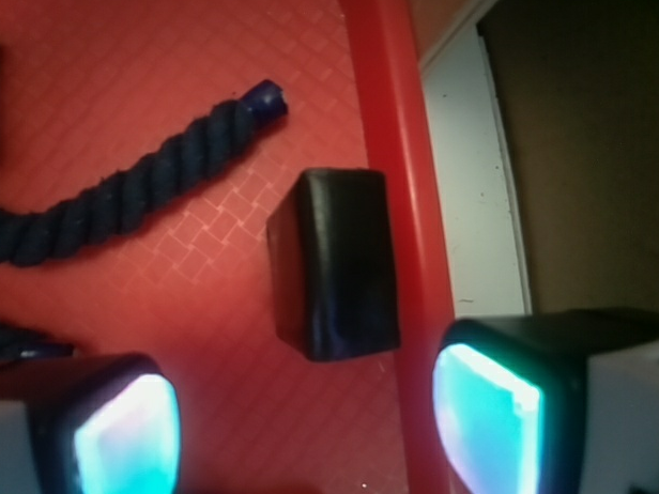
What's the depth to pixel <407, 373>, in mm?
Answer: 123 mm.
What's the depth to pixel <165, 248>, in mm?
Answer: 114 mm.
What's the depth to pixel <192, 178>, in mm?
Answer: 104 mm.
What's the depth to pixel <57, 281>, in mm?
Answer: 107 mm.
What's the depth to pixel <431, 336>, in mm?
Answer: 112 mm.
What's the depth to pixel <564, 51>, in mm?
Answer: 114 mm.
